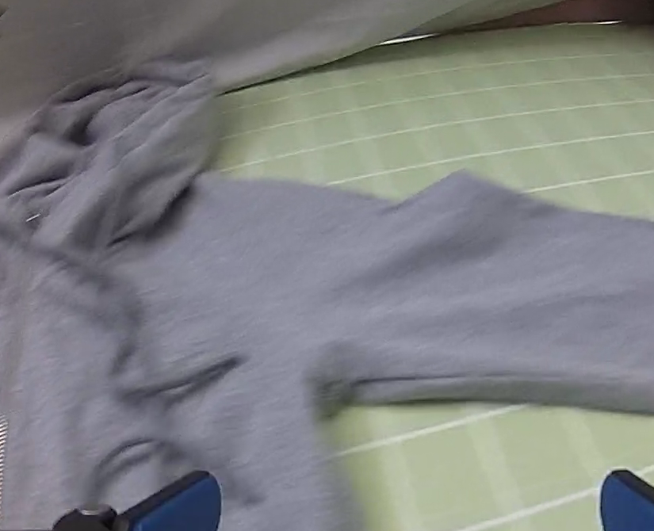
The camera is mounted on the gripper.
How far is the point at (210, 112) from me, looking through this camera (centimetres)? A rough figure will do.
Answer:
Approximately 42 cm.
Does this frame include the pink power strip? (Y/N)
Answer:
N.
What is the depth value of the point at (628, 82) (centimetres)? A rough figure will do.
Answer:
Approximately 44 cm.
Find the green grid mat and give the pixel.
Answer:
(562, 153)
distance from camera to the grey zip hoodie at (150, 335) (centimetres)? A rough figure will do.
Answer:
Approximately 29 cm.
